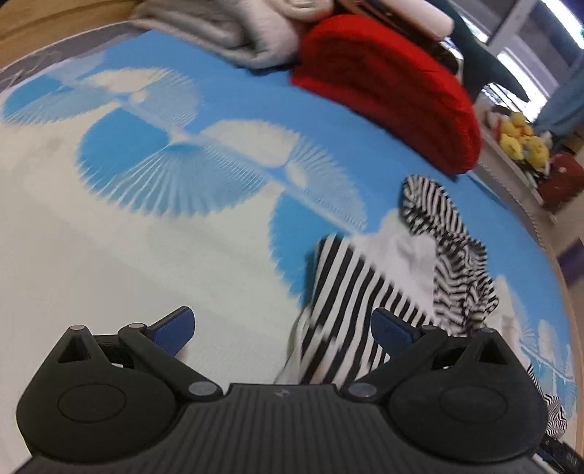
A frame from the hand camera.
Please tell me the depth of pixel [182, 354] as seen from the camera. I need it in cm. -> approximately 19.8 cm
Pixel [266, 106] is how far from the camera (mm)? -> approximately 481 mm
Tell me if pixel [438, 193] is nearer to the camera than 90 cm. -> yep
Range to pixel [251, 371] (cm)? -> approximately 21.2 cm
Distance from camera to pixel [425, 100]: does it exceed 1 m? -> nope
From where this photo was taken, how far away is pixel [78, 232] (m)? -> approximately 0.212 m
